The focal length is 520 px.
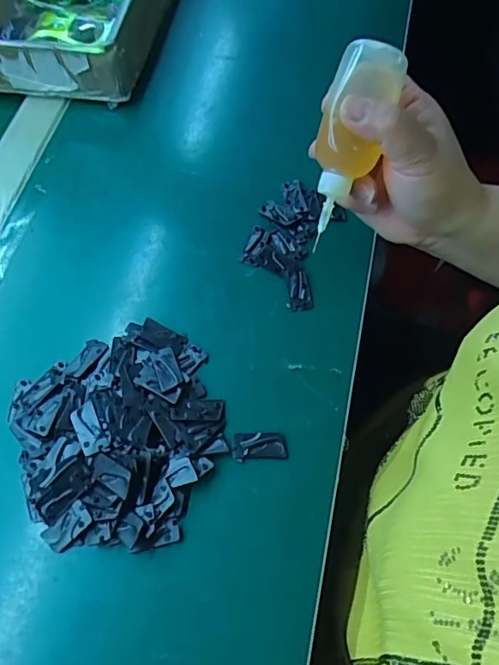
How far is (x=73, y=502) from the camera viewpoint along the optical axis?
1.038 ft

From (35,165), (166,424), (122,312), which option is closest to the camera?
(166,424)

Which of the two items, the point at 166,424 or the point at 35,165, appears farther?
the point at 35,165

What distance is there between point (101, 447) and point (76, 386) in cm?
4.8

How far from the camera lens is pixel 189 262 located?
0.406 metres

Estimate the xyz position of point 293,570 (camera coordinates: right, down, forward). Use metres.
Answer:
(0.027, 0.144, 0.312)

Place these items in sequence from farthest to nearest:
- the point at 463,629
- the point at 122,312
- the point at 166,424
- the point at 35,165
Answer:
1. the point at 35,165
2. the point at 122,312
3. the point at 166,424
4. the point at 463,629

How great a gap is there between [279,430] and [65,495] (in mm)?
141

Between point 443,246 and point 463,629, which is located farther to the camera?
point 443,246

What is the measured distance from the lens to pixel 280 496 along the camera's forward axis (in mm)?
330

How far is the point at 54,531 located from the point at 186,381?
0.123 m

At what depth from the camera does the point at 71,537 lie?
1.030 ft

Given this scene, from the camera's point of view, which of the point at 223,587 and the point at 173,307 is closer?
the point at 223,587

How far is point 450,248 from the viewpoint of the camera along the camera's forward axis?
35.1 cm

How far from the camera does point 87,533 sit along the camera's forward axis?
0.313m

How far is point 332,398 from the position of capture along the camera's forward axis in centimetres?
35.5

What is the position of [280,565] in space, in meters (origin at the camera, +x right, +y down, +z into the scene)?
(0.019, 0.141, 0.314)

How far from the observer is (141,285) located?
0.397 meters

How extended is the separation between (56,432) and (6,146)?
0.247 meters

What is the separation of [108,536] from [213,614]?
0.077 m

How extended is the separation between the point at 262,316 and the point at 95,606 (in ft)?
0.703

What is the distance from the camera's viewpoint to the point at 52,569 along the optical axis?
1.025 feet

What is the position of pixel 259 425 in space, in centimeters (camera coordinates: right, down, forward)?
(0.7, 6.3, 34.8)
